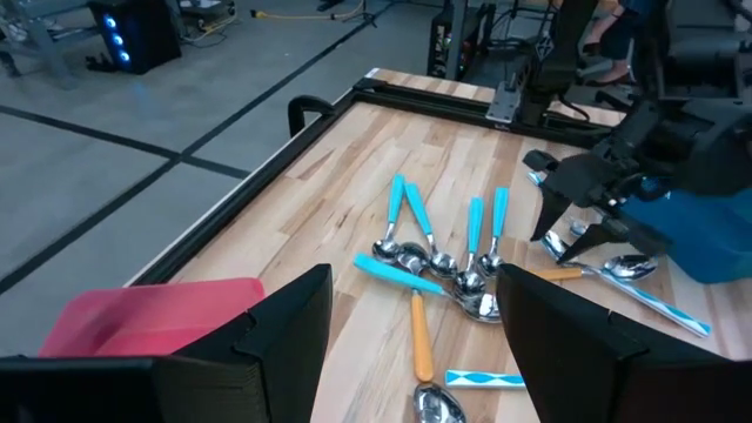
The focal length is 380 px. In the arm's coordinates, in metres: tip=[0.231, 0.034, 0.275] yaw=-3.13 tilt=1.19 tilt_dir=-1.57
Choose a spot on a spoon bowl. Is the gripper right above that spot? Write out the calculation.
Spoon bowl: pixel (437, 405)
Where the gripper would land: below the image
Error right in the image ≈ 0.052 m
Error up in the image ≈ 0.077 m
Image right, in the arm's axes = (cos(yaw), sin(yaw)) = (cos(-3.13), sin(-3.13)) = (-1.000, -0.012)
Image up, in the arm's axes = (-sin(yaw), cos(yaw)) = (0.012, -1.000)
Move = error right · image right + error up · image up = 0.052 · (-1.000, -0.012) + 0.077 · (0.012, -1.000) = (-0.051, -0.078) m
Goal = tip + move = (0.231, 0.034) + (-0.051, -0.078) = (0.180, -0.044) m
Length of the move = √((-0.051)² + (-0.078)²) = 0.093 m
Lined up (within 0.02 m)? 0.093 ≥ 0.02, so no
